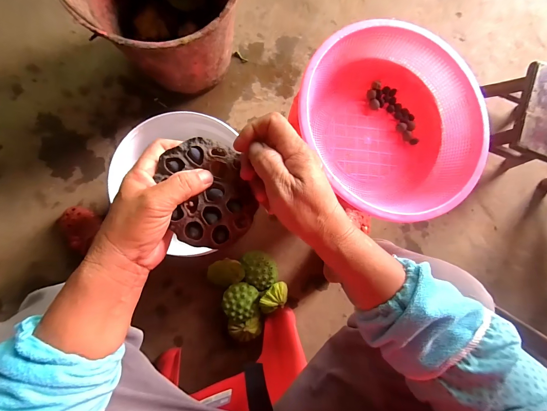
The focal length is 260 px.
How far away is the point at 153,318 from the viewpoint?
69.6 centimetres

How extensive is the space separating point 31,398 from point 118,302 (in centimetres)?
7.9

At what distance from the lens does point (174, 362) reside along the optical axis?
0.651m

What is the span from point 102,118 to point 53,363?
645 millimetres

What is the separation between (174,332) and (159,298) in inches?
4.09

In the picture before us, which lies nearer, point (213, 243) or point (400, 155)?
point (213, 243)

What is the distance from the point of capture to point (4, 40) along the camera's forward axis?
2.213ft

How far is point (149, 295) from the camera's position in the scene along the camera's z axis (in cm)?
69.1

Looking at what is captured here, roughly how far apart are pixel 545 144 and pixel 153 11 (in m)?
0.999

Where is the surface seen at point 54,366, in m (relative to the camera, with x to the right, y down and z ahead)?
(-0.168, 0.124, 0.201)

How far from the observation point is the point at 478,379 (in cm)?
20.3

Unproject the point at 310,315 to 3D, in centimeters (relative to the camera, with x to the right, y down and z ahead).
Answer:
(10.7, 31.5, 74.7)

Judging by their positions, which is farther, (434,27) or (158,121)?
(434,27)

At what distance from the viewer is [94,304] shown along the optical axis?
0.725ft

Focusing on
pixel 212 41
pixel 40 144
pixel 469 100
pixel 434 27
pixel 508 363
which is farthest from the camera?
pixel 434 27

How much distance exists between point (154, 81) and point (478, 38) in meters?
0.955

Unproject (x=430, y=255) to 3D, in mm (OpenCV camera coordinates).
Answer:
(483, 151, 799)

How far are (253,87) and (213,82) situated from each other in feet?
0.368

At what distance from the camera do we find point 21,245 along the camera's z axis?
679 millimetres

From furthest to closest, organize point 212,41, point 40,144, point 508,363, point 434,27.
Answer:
point 434,27 → point 40,144 → point 212,41 → point 508,363

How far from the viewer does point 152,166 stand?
25.6cm

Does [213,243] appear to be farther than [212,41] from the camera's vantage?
No

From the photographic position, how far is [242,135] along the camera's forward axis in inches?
9.64
